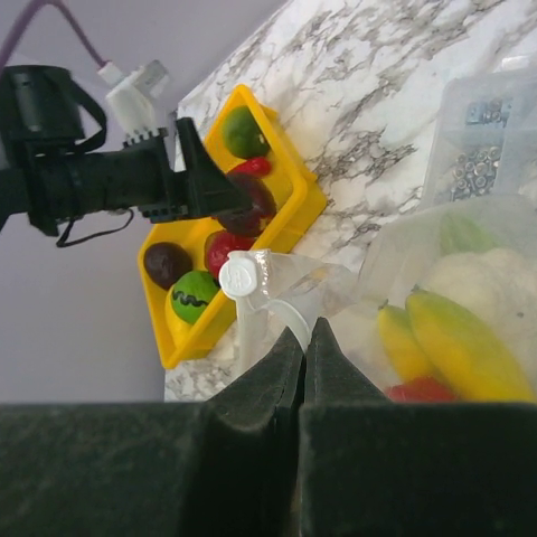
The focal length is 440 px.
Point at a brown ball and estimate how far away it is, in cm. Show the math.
Position in the image: (167, 262)
Edge pixels: (149, 276), (181, 248)
Size in pixels = √((181 − 149)² + (276 − 248)²) = 43 px
True size ≈ 7.1 cm
Depth = focal length × true size ÷ size in pixels = 440 × 7.1 ÷ 43 = 72.7 cm
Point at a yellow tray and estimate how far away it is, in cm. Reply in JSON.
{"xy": [299, 198], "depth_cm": 50.0}
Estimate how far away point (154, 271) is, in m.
0.72
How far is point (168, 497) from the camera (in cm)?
3.1
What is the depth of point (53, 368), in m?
0.71
